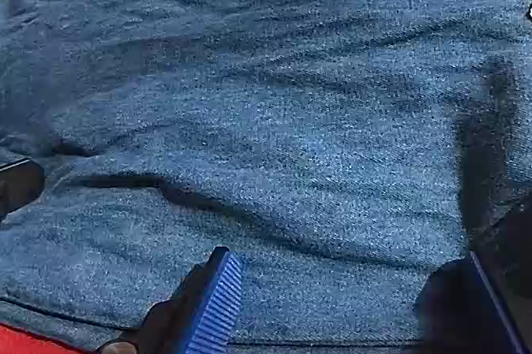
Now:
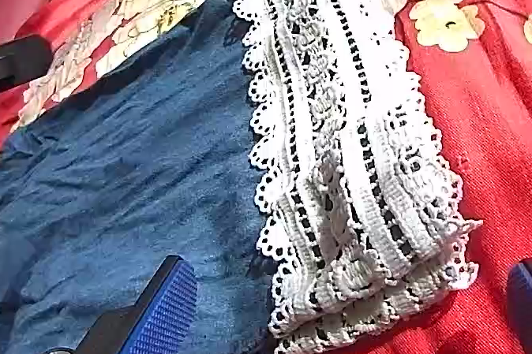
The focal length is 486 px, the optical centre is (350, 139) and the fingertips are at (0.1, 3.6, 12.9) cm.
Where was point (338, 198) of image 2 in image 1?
out of view
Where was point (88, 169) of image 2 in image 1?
out of view
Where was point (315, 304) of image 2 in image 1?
out of view
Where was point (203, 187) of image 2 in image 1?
[449, 76]
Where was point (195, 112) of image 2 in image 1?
out of view
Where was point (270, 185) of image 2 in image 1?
out of view
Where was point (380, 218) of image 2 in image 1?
out of view
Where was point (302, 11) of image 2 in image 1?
out of view
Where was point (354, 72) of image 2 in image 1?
out of view
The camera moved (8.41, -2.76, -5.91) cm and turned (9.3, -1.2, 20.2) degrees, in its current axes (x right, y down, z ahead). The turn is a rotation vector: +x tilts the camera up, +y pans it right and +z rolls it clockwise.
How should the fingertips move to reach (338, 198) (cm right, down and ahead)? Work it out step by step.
Same point in image 1: out of view, so can't triangulate
Depth ≈ 14.4 cm
Right of the camera = (x - centre x) × depth / focal length = (338 - 350) × 14.4 / 486 = -0.4 cm
Down from the camera = (y - centre y) × depth / focal length = (198 - 139) × 14.4 / 486 = 1.7 cm
Offset = (right, down, depth) - fingertips = (-0.4, 1.7, 14.4) - (0.1, 3.6, 12.9) = (-0.5, -1.9, 1.5) cm
Between the fingers? no
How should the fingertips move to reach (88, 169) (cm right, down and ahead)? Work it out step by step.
Same point in image 1: out of view, so can't triangulate
Depth ≈ 24.4 cm
Right of the camera ≈ -14.7 cm
Down from the camera ≈ 1.7 cm
Offset = (right, down, depth) - fingertips = (-14.7, 1.7, 24.4) - (0.1, 3.6, 12.9) = (-14.8, -1.9, 11.5) cm
Between the fingers? no
